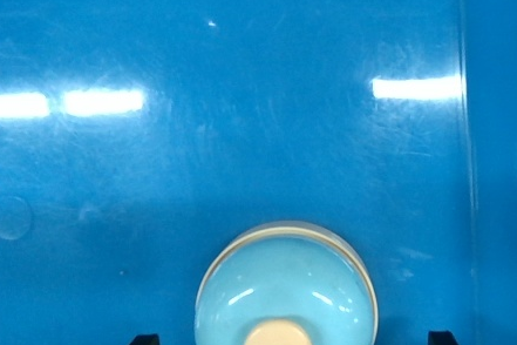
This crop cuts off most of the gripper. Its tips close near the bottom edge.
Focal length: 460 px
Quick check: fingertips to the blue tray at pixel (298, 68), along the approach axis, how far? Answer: 13 millimeters
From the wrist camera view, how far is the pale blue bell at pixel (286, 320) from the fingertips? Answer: 38 millimeters
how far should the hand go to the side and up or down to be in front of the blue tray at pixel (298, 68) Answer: 2 millimeters to the right, 98 millimeters up
